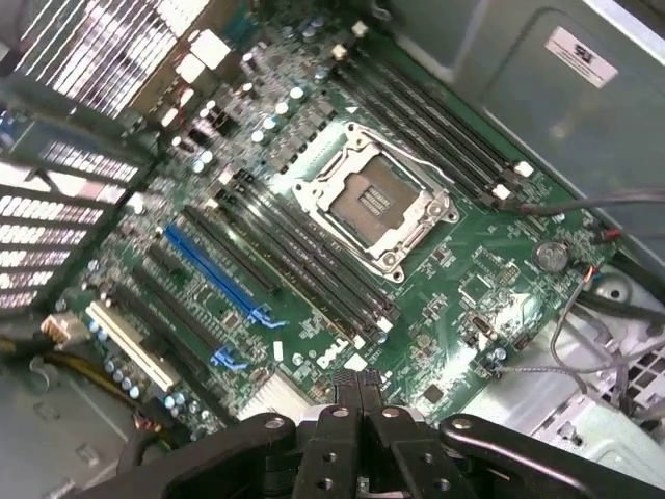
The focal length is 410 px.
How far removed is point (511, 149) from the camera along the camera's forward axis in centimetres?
27.9

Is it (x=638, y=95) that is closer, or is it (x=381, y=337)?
(x=638, y=95)

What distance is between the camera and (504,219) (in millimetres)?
280

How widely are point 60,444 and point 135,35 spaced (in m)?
0.31

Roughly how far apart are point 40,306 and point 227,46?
0.25 m

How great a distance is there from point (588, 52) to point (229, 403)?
302 mm

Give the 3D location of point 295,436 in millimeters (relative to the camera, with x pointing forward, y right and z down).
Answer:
(99, -9, 44)

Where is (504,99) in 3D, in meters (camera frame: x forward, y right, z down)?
(0.246, 0.105, -0.094)

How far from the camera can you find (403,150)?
11.26 inches

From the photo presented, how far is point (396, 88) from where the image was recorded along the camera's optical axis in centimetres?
28.6

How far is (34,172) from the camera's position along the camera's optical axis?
0.23m

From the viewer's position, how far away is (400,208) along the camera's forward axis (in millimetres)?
286

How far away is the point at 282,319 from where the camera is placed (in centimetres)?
30.0

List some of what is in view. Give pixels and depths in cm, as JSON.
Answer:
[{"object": "motherboard", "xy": [458, 281], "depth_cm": 28.5}]

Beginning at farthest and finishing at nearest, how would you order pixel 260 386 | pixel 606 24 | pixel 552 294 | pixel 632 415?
pixel 260 386, pixel 552 294, pixel 632 415, pixel 606 24

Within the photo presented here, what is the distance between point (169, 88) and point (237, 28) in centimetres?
6.6

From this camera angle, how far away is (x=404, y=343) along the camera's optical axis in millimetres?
289

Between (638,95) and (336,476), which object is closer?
(336,476)
